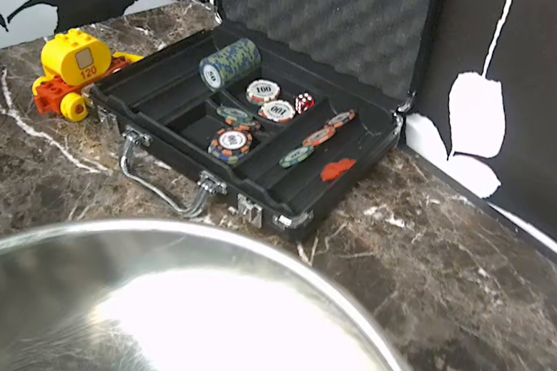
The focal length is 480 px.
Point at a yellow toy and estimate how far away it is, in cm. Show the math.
Position in the image: (76, 56)
Endpoints: (64, 117), (98, 39)
Size in the image = √((98 - 64)² + (117 - 39)²) = 85 px
Real size ≈ 8.8 cm
Depth = focal length · real size / size in the image = 480 · 8.8 / 85 = 49.7 cm
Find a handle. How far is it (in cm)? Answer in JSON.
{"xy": [133, 140], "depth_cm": 48.2}
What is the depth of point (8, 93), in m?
0.556
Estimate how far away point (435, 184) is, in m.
0.531
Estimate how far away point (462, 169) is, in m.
0.561
